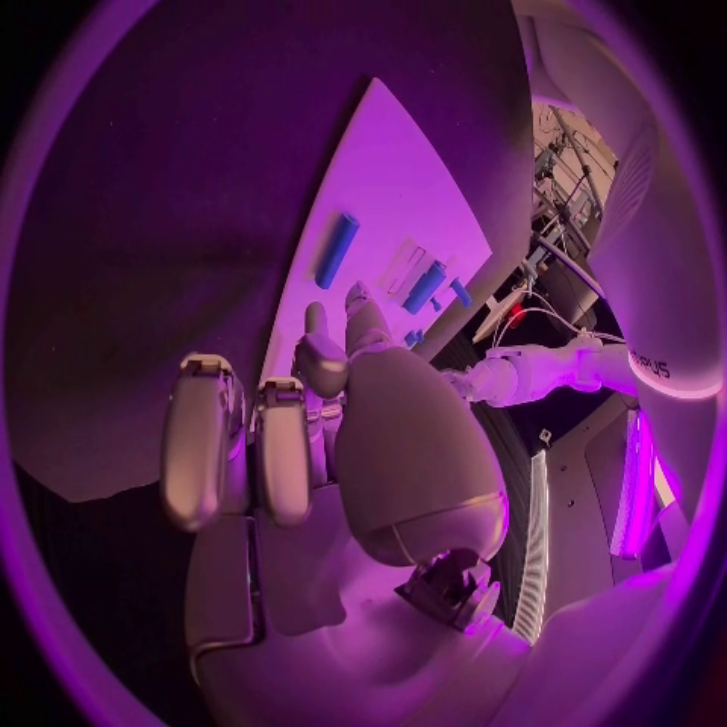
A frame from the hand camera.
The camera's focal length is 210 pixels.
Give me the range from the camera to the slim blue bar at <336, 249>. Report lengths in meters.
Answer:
approximately 0.134 meters
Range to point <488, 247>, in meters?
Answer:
approximately 0.313 meters
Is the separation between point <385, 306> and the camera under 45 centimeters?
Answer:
yep
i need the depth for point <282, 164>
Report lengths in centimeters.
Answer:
approximately 8.8 centimeters
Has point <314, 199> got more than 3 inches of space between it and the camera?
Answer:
yep
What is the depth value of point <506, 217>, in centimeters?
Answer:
approximately 27.0 centimeters
